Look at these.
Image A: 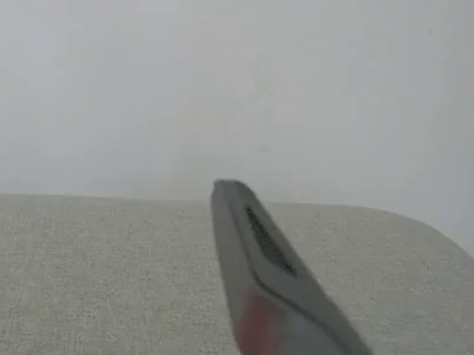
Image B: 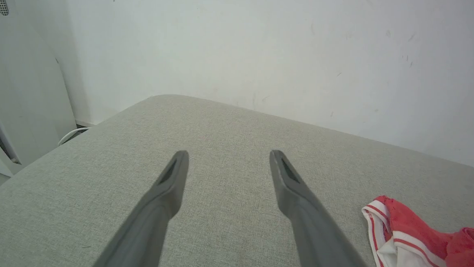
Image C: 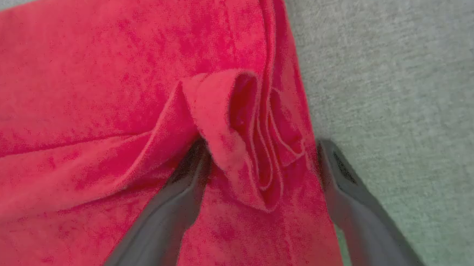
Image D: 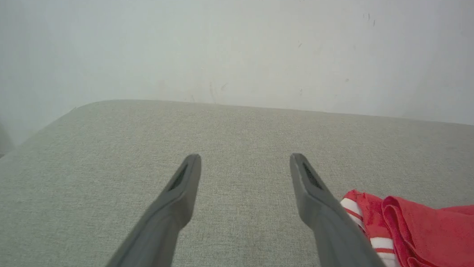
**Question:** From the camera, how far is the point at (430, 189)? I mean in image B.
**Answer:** approx. 0.333 meters

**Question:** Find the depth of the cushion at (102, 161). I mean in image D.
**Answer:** approx. 0.314 meters

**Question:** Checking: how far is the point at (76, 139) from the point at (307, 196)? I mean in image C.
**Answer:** approx. 0.091 meters

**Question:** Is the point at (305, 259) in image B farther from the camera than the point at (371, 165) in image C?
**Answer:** no

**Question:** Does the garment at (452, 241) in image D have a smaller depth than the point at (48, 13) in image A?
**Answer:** yes

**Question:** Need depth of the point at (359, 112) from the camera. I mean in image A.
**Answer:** approx. 0.650 meters

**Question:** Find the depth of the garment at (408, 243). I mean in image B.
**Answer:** approx. 0.211 meters

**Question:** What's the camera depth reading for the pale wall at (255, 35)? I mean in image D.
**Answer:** approx. 0.552 meters

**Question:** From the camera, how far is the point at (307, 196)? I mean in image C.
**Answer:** approx. 0.093 meters

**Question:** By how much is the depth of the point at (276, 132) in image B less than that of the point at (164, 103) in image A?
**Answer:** 0.167 meters

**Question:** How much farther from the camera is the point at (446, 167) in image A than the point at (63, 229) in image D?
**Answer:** 0.476 meters

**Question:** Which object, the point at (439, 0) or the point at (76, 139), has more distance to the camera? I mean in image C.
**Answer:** the point at (76, 139)

